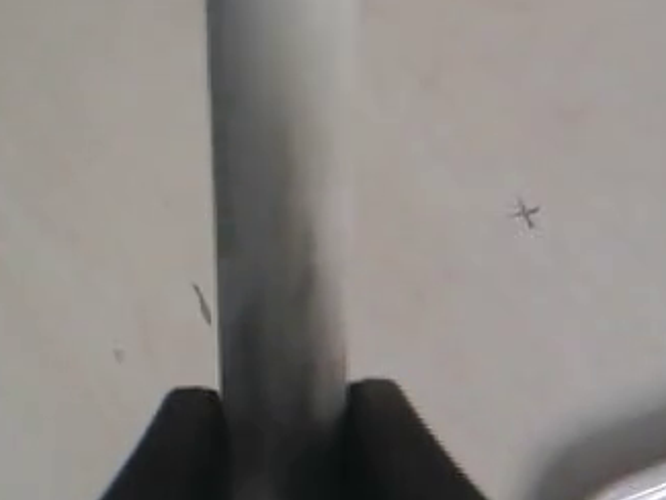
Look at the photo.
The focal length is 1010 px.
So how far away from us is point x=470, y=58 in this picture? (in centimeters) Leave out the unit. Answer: 31.2
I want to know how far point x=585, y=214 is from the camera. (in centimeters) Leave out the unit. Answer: 31.5
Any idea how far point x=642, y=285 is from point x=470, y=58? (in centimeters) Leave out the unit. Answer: 8.7
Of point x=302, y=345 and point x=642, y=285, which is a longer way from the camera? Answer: point x=642, y=285
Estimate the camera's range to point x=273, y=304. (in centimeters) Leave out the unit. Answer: 9.9
